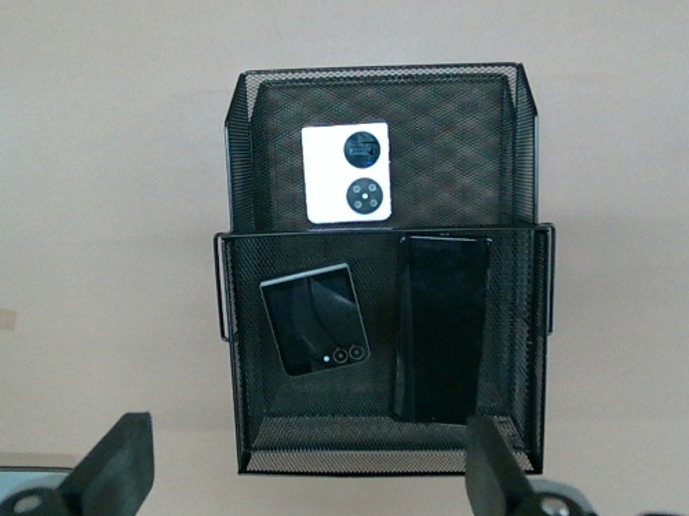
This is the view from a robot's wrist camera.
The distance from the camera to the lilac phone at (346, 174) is 46.0 centimetres.
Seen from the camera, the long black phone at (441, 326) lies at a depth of 43.8 centimetres.
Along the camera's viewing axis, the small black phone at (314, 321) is 42.8 centimetres out.
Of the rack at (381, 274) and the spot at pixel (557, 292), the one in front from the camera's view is the rack at (381, 274).
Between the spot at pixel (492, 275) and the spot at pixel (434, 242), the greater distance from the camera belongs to the spot at pixel (492, 275).
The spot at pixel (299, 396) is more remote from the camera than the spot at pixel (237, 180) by 13.1 centimetres.
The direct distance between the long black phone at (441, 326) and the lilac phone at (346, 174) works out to 15.2 centimetres.
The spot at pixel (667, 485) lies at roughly 58.5 centimetres from the camera.
